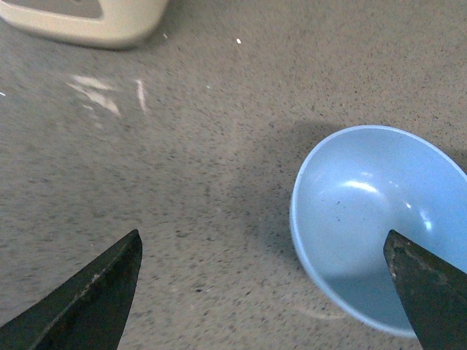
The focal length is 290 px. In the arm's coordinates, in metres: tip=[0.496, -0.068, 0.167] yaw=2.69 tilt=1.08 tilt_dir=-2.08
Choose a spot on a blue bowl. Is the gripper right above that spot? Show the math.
Blue bowl: at (372, 180)
Going straight down, the gripper lands at: (225, 299)
Gap right in the image ≈ 0.113 m
Gap up in the image ≈ 0.088 m
Image right, in the arm's axes = (cos(yaw), sin(yaw)) = (cos(2.69), sin(2.69)) = (-0.900, 0.436)
Image up, in the arm's axes = (-sin(yaw), cos(yaw)) = (-0.436, -0.900)
Move = gap right * image right + gap up * image up = 0.113 * (-0.900, 0.436) + 0.088 * (-0.436, -0.900) = (-0.140, -0.030) m
Goal = tip + move = (0.496, -0.068) + (-0.140, -0.030) = (0.356, -0.098) m
Distance to move = sqrt((-0.140)^2 + (-0.030)^2) = 0.143 m
Lined up (within 0.02 m)? 0.143 >= 0.02, so no
